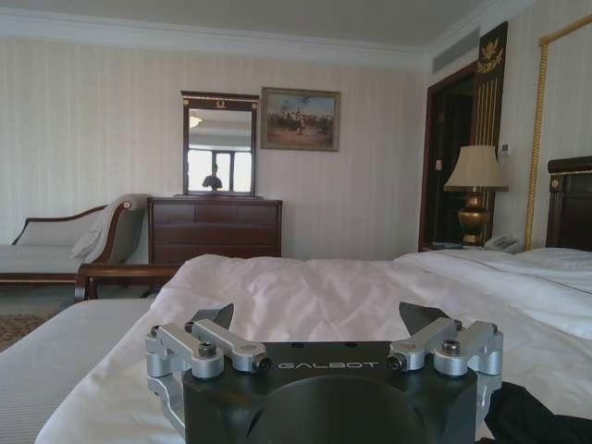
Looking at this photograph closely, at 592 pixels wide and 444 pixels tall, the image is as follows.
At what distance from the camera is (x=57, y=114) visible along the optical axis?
3.357m

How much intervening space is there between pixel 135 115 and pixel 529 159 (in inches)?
131.03

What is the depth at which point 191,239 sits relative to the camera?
3173 millimetres

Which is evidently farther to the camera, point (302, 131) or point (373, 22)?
point (302, 131)

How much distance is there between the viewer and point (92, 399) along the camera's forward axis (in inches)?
19.90

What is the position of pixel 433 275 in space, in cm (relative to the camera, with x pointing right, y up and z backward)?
(55.2, -19.6, -148.6)

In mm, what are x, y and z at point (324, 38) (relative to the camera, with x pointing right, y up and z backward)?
(262, 1867, -3600)

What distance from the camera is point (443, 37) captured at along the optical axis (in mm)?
3481

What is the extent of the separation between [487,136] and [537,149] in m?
0.535

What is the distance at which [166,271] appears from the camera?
1714mm

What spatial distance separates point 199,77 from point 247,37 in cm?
60.8

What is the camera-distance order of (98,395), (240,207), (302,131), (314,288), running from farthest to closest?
(302,131)
(240,207)
(314,288)
(98,395)

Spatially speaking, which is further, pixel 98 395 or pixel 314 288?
pixel 314 288

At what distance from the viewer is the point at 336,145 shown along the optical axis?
378.1 centimetres

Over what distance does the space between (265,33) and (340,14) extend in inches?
31.35

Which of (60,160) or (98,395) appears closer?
(98,395)

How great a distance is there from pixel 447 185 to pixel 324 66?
1.844m

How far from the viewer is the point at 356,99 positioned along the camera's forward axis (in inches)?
148.81

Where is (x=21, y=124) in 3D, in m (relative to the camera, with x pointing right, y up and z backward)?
(-2.524, 0.939, -3.317)

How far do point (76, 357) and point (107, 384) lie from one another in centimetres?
63.0

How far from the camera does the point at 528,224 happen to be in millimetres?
2443

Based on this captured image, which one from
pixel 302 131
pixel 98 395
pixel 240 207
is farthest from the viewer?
pixel 302 131

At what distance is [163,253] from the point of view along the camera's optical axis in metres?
3.144
